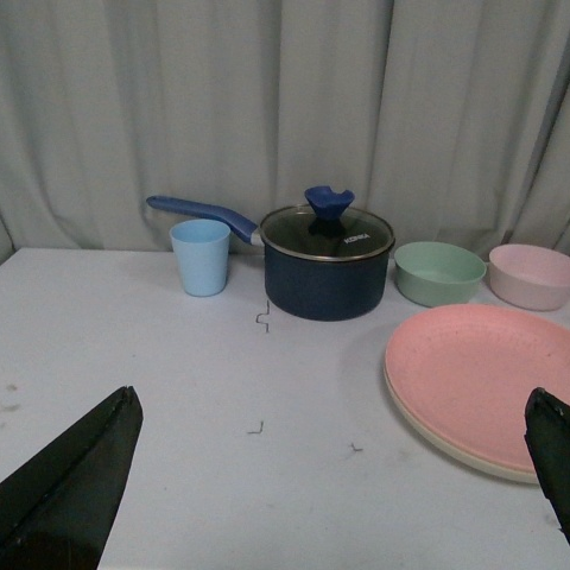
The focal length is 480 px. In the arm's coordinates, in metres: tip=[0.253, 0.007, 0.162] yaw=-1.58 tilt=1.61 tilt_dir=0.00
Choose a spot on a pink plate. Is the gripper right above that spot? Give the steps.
Pink plate: pixel (466, 365)
Going straight down, the gripper lands: below the image
Error right in the image ≈ 0.196 m
Error up in the image ≈ 0.328 m
Image right, in the arm's axes = (cos(yaw), sin(yaw)) = (cos(-1.58), sin(-1.58)) = (-0.009, -1.000)
Image up, in the arm's axes = (-sin(yaw), cos(yaw)) = (1.000, -0.009)
Move = error right · image right + error up · image up = 0.196 · (-0.009, -1.000) + 0.328 · (1.000, -0.009) = (0.326, -0.199) m
Goal = tip + move = (0.253, 0.007) + (0.326, -0.199) = (0.579, -0.192) m
Distance to move = √(0.326² + (-0.199)²) = 0.382 m
Lined up (within 0.02 m)? 0.382 ≥ 0.02, so no
